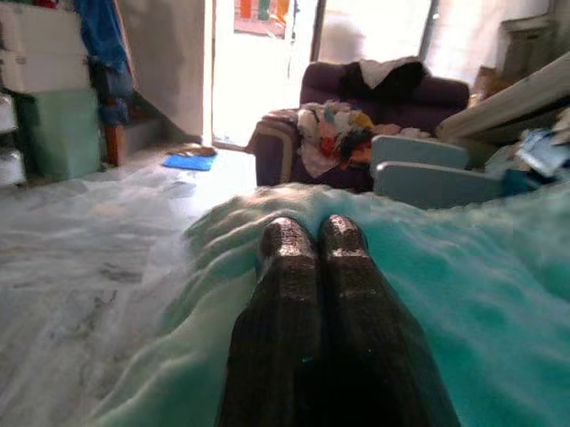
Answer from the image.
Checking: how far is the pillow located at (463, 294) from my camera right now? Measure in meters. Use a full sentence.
The camera sees the pillow located at (463, 294) at a depth of 0.110 m.
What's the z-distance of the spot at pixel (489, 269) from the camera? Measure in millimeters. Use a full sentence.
The estimated depth of the spot at pixel (489, 269) from the camera is 131 mm.
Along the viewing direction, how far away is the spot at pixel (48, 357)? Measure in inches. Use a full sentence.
Looking through the camera, the spot at pixel (48, 357) is about 41.9 in away.
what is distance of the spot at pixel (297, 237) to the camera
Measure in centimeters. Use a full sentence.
Relative to the camera, the spot at pixel (297, 237) sits at a depth of 8.8 cm.
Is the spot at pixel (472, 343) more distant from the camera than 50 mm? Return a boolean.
true
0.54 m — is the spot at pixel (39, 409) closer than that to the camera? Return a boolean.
false
